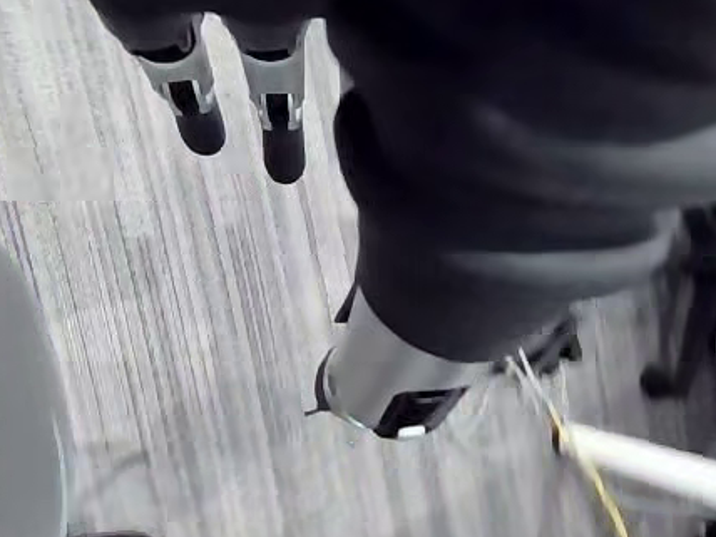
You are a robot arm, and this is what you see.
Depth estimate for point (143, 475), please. 0.614 m
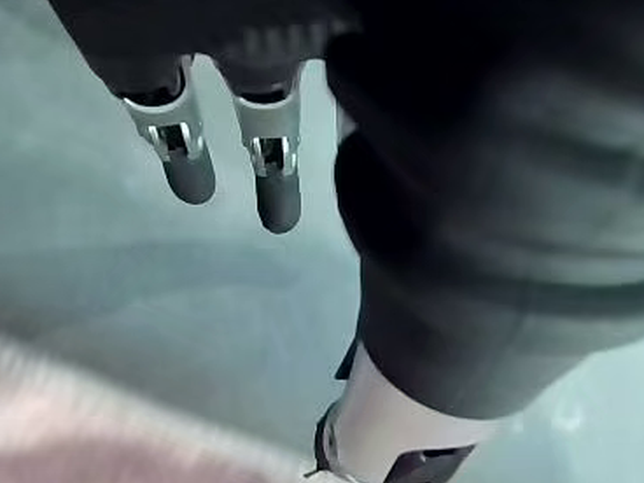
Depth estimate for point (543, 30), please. 0.048 m
